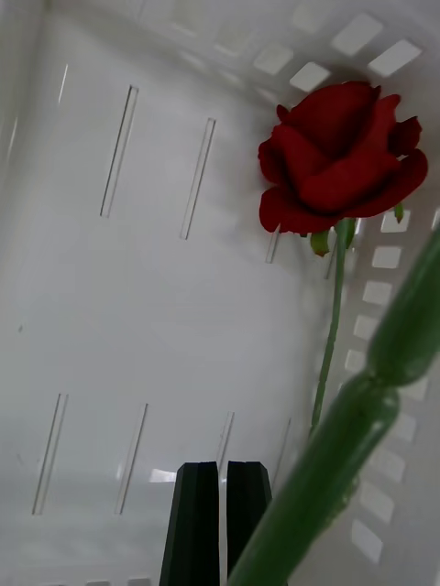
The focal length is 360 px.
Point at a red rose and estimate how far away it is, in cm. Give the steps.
Location: (321, 161)
Edges: (265, 176), (421, 129)
Apparent size = sqrt((421 - 265)^2 + (176 - 129)^2) = 163 px
Real size ≈ 8.5 cm
Depth = focal length * real size / apparent size = 360 * 8.5 / 163 = 18.8 cm
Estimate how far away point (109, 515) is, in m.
0.218
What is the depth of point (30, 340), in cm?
19.2
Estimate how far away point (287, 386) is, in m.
0.251
